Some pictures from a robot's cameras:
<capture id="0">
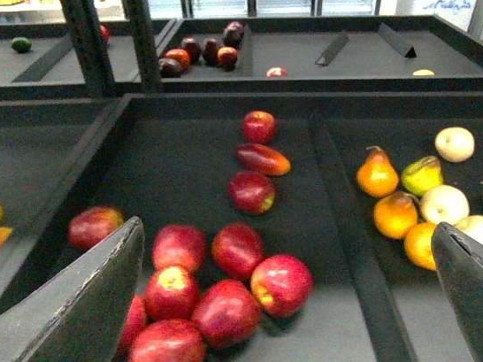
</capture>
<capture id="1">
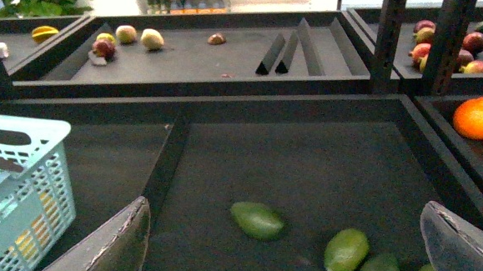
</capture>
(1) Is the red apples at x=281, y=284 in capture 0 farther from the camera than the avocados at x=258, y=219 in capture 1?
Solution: no
